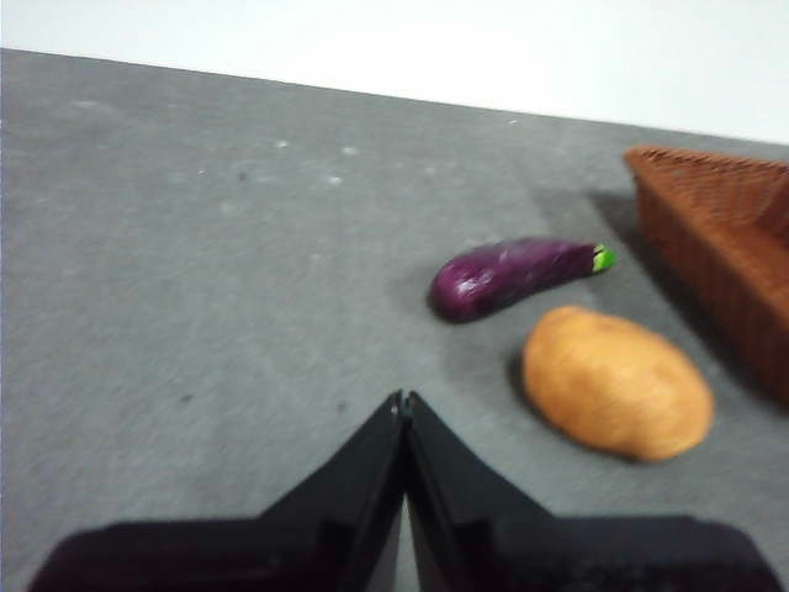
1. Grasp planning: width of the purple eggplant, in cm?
Roughly 3.7 cm
